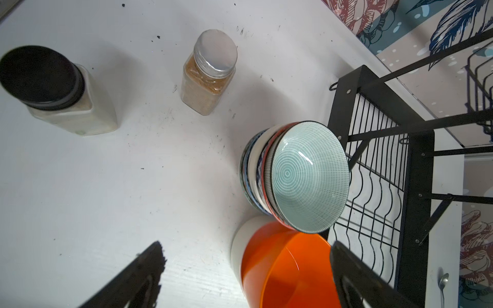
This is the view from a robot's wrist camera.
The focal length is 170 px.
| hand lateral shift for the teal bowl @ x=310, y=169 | Right: 0.091 m |
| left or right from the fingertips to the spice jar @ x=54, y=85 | Left |
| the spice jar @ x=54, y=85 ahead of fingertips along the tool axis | 0.079 m |
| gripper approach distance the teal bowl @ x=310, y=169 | 0.137 m |
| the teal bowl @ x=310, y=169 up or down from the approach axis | Down |
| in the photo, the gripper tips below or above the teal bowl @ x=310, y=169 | Below |
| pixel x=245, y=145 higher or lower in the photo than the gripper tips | Higher |
